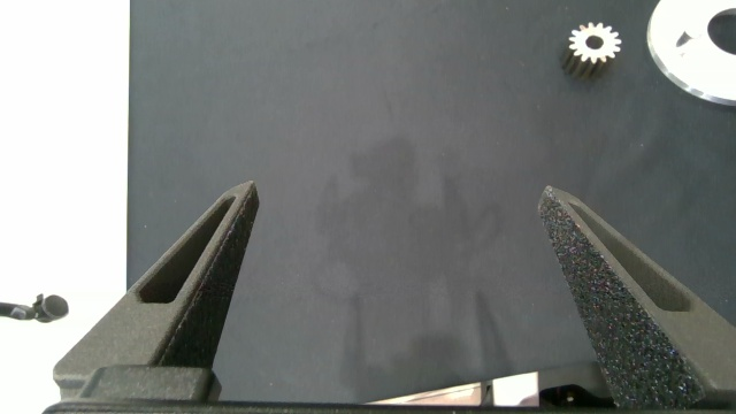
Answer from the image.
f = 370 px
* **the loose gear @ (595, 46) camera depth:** 33.0 centimeters.
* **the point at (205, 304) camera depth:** 8.2 centimeters.
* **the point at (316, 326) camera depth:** 31.7 centimeters.
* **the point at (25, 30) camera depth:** 46.8 centimeters.
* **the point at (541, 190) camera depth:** 32.1 centimeters.
